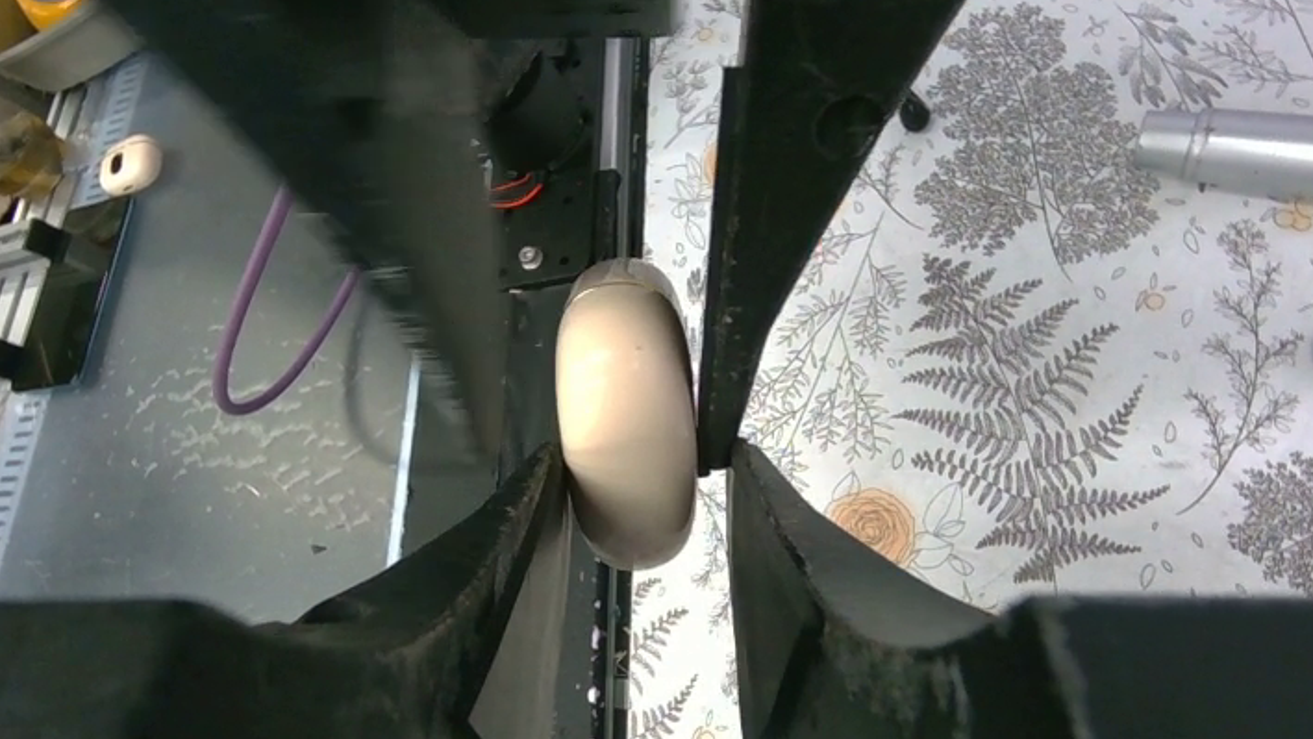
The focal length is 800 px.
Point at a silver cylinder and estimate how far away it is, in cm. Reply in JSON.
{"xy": [1263, 154], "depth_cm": 32.6}
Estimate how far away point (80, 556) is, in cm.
53.2
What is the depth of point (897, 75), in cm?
8.5
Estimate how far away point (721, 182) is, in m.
0.104
